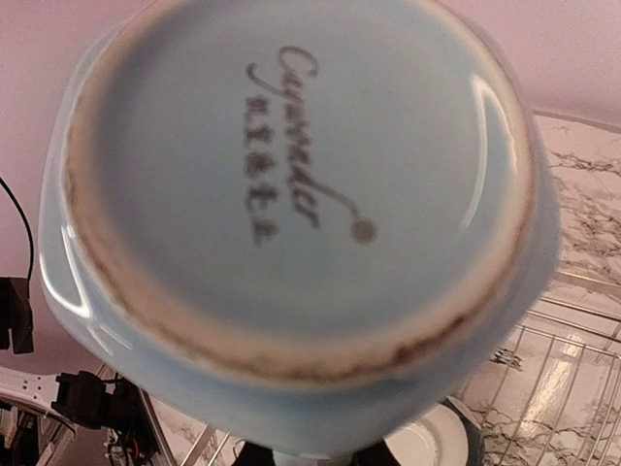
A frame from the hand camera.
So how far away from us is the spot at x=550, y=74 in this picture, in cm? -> 32.2 cm
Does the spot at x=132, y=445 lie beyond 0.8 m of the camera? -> nope
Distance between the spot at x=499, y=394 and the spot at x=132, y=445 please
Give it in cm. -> 54.5 cm
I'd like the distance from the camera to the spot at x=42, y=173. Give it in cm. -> 47.2 cm
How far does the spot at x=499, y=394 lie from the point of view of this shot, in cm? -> 23.9 cm
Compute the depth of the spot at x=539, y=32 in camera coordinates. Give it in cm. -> 28.7 cm
